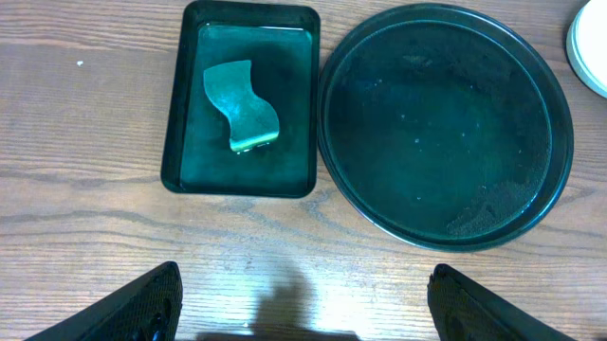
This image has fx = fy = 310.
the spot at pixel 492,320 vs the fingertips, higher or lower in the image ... lower
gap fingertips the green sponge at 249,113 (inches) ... 12.8
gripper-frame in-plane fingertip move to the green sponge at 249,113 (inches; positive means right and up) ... -2.8, -1.4
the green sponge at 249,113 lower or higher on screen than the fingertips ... higher
